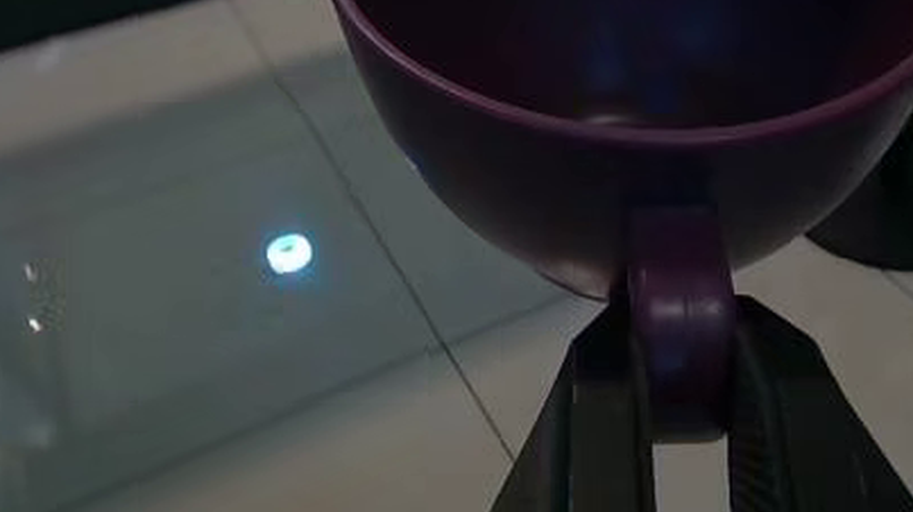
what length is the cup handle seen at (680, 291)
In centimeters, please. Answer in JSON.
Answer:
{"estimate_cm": 2.5}
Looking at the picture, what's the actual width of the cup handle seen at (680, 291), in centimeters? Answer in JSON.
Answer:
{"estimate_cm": 1.0}
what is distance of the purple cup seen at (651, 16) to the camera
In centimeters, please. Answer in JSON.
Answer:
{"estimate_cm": 16.9}
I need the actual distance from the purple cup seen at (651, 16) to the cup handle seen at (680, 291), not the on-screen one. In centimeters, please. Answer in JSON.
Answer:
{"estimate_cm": 8.8}
